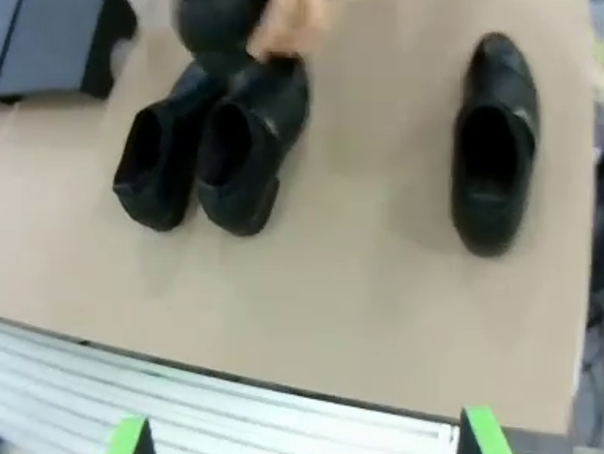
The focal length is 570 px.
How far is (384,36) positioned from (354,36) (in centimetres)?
4.0

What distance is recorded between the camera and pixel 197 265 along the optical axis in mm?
669

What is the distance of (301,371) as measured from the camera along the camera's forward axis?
579 mm

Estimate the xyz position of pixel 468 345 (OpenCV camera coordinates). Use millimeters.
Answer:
(164, 115, 536)

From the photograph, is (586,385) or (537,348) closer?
(537,348)

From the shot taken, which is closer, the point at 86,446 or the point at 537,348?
the point at 537,348

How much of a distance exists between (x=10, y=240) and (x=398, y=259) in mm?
584

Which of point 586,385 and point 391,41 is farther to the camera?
point 586,385

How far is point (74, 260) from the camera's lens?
73.6cm

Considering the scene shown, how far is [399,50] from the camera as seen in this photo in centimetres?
69.5

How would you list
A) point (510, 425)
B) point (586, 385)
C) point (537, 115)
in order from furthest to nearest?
point (586, 385) → point (537, 115) → point (510, 425)

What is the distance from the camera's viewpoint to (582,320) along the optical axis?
1.673 ft

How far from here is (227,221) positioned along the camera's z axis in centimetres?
61.6

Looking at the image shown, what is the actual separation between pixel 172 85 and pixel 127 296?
12.46 inches

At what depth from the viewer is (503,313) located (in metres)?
0.538

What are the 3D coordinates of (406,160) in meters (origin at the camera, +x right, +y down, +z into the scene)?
(0.118, -0.076, 0.636)

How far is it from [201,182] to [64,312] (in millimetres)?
290

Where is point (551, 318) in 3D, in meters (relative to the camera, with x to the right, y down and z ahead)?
(0.246, 0.088, 0.520)

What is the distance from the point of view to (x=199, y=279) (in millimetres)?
660

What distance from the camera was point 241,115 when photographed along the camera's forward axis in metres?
0.633

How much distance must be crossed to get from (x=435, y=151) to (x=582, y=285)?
0.221 metres

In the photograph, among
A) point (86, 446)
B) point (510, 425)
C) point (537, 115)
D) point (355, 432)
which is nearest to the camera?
point (510, 425)

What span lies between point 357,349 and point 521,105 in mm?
307
